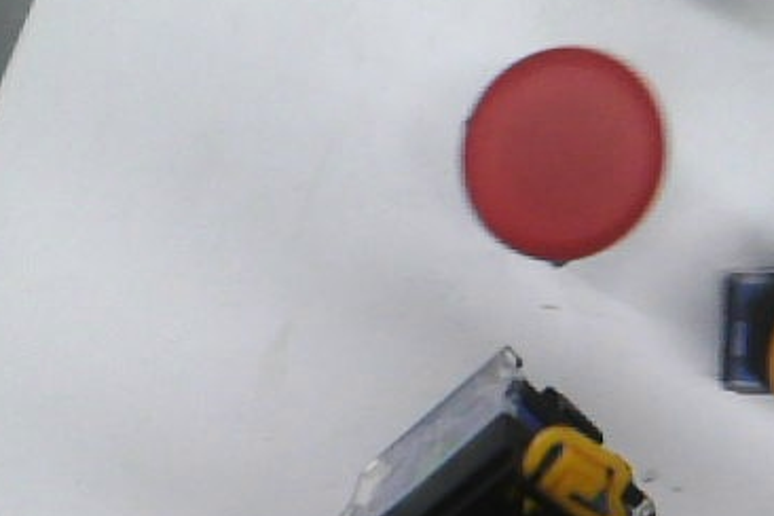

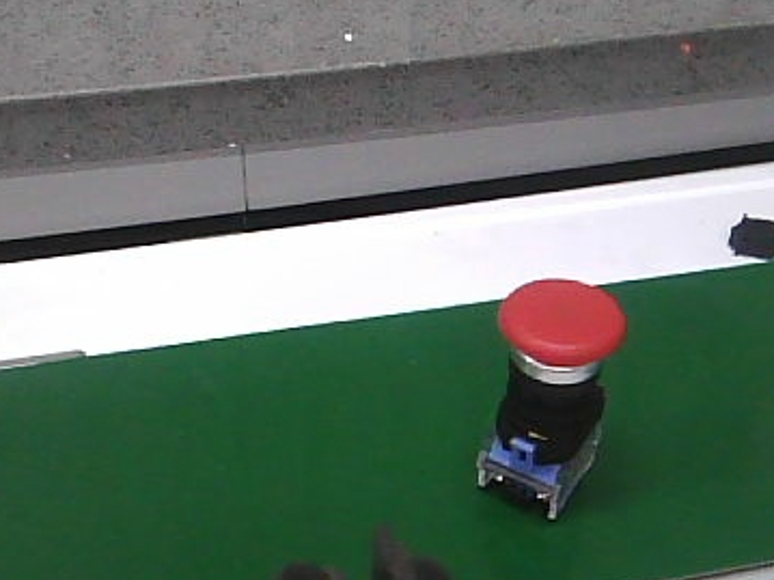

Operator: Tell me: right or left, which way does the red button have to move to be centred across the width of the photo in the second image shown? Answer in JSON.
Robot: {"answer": "left"}
